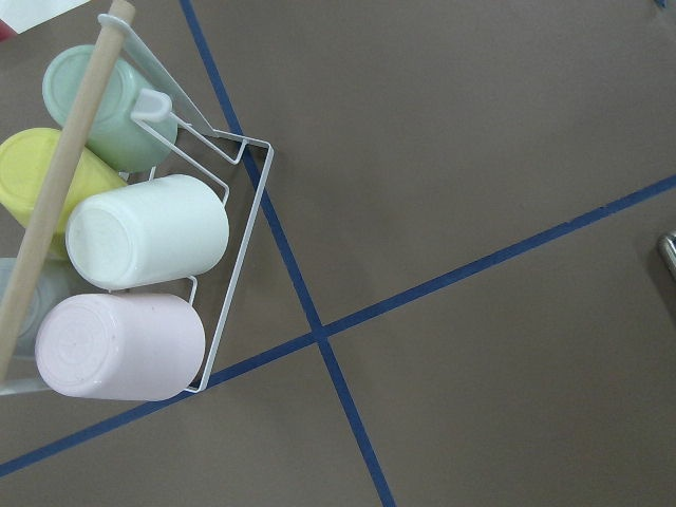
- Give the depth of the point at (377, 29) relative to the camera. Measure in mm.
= 463
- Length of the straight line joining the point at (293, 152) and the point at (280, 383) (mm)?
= 207
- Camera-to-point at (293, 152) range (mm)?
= 452
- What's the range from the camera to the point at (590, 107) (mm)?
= 435
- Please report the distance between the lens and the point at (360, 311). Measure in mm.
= 425
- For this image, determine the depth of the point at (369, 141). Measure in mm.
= 447
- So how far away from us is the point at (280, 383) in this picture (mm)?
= 421
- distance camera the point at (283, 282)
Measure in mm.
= 434
